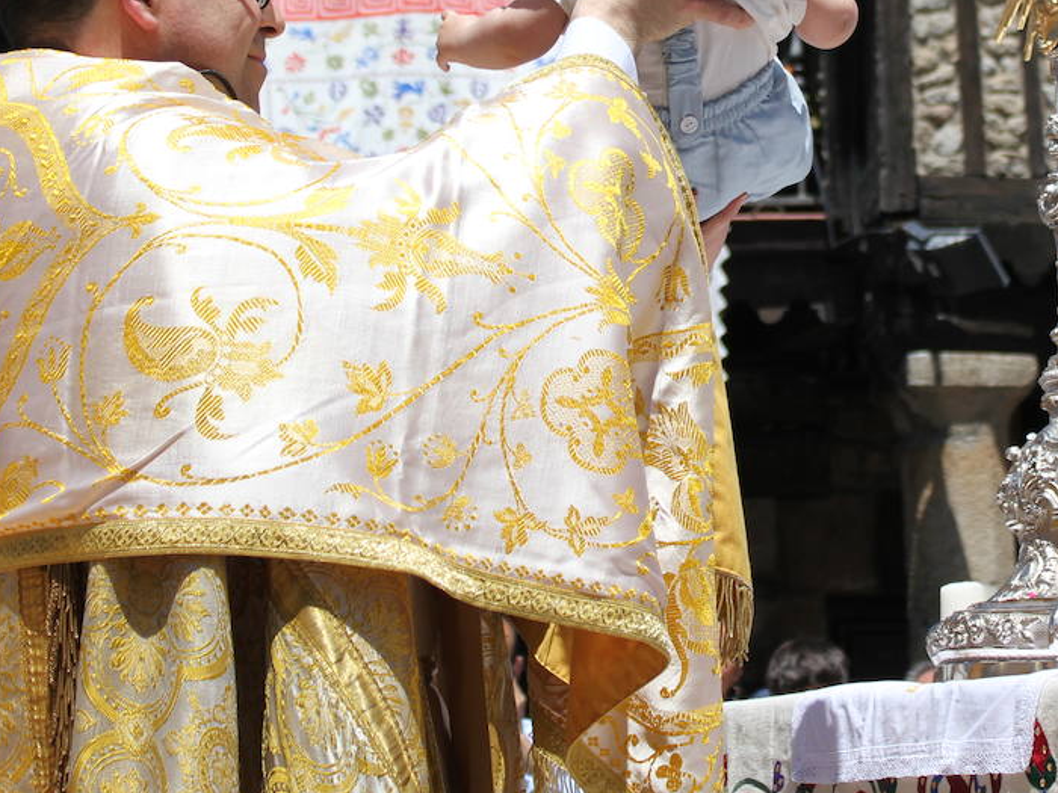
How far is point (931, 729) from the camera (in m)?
3.463
